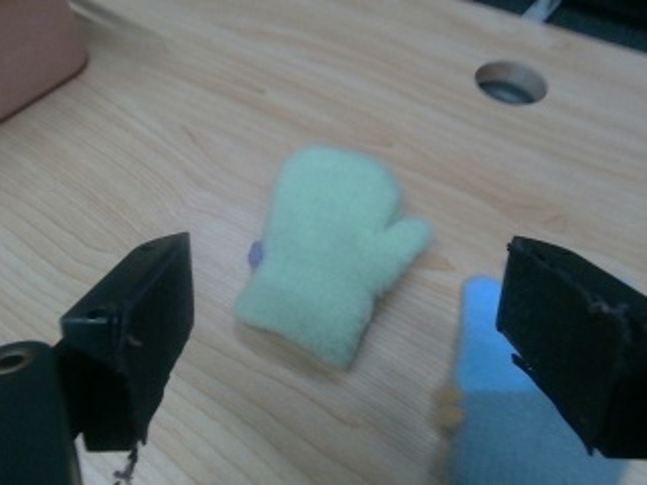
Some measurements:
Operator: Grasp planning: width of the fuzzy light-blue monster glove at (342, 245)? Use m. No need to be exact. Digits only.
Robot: 0.07
